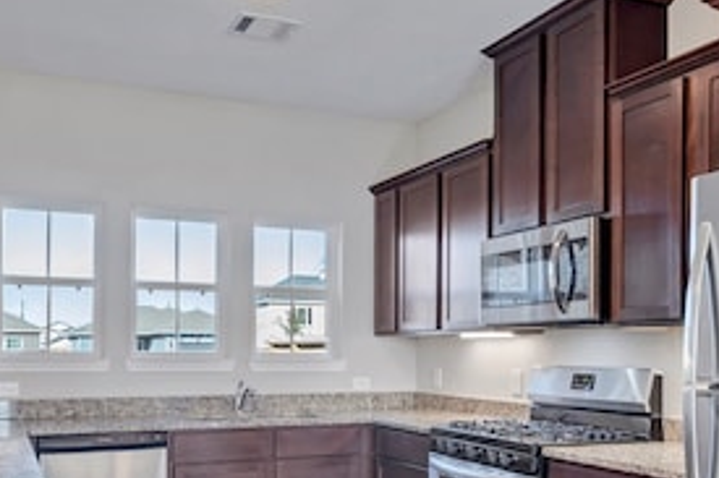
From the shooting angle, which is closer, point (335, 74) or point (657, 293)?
point (657, 293)

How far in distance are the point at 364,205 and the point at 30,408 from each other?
8.10 ft

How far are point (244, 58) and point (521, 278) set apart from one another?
1.84 meters

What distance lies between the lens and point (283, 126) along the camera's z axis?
16.2 ft

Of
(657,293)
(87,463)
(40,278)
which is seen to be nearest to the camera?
(657,293)

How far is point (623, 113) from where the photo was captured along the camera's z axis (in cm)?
318

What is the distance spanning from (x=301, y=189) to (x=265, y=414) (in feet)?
4.81

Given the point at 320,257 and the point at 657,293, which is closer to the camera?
the point at 657,293

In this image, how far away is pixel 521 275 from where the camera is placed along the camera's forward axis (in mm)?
3580

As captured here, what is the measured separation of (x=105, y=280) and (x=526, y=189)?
7.85ft

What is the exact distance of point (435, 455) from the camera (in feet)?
11.6

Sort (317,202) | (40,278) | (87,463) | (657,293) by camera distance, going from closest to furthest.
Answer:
(657,293) < (87,463) < (40,278) < (317,202)

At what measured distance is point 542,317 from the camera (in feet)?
11.1

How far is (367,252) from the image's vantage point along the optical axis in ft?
16.8

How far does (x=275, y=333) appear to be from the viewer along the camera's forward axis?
4778mm

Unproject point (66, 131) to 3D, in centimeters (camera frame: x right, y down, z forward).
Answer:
(-169, -60, 431)

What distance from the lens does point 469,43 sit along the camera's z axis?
4.03 meters

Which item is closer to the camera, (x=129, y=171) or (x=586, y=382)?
(x=586, y=382)

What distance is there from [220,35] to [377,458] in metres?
2.38

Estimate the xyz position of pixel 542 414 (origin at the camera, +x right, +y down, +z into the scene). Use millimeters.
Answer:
(899, 887, 3788)

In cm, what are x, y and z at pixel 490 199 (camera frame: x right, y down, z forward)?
(64, -18, 394)

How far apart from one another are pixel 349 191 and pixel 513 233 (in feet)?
5.36

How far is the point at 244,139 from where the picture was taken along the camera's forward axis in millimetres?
4794
